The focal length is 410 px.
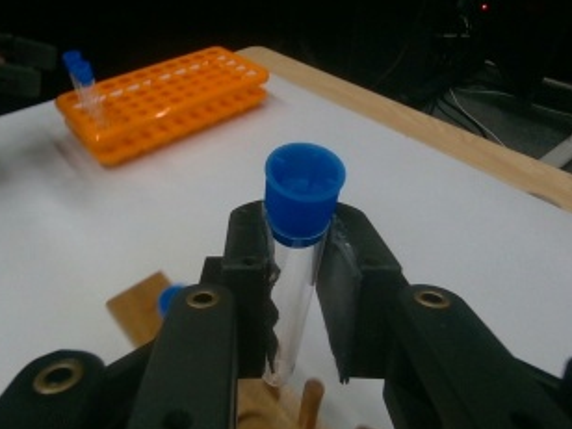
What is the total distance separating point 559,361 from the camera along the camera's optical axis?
11.37 inches

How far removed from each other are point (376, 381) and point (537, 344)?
0.398 feet

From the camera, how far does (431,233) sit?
0.38 meters

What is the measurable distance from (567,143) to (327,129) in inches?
57.23

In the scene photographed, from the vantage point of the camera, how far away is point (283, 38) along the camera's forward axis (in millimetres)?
1664

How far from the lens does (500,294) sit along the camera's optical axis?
32.9cm

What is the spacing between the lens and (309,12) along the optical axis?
1.59 m

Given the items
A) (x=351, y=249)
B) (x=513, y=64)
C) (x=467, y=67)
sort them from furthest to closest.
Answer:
(x=467, y=67)
(x=513, y=64)
(x=351, y=249)

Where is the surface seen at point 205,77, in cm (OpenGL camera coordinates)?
(-10.3, 17.5, -50.5)

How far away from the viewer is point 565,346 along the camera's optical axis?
0.30m

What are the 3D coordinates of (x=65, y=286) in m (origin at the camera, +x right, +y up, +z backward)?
(-0.183, -0.060, -0.321)

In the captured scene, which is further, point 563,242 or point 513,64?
point 513,64

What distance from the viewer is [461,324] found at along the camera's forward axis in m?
0.06

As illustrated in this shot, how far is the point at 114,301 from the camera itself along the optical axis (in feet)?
0.69

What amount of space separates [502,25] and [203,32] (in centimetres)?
134.1

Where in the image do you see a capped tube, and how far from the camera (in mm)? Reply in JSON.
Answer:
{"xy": [298, 262], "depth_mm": 85}

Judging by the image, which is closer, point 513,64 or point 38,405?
point 38,405

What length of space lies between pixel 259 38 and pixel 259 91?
1220mm
